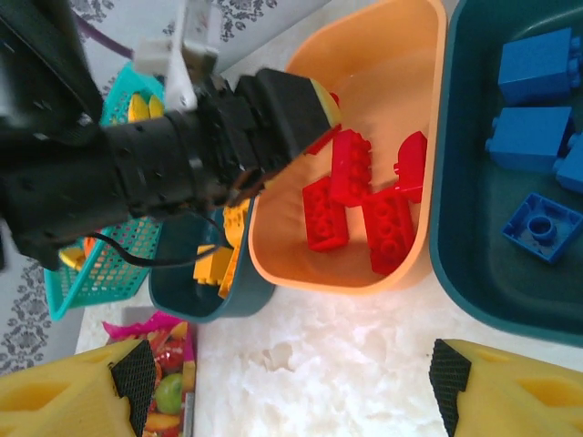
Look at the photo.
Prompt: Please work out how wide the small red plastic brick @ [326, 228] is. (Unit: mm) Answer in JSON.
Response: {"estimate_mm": 38}

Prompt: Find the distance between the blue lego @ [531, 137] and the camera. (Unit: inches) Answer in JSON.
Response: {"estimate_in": 8.8}

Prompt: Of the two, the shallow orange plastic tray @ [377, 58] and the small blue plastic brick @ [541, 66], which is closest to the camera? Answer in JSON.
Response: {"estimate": "small blue plastic brick"}

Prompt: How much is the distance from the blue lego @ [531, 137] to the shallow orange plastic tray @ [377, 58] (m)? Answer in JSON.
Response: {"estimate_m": 0.172}

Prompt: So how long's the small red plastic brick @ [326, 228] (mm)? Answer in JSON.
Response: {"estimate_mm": 68}

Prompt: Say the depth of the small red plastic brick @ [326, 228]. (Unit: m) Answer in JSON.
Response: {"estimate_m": 0.322}

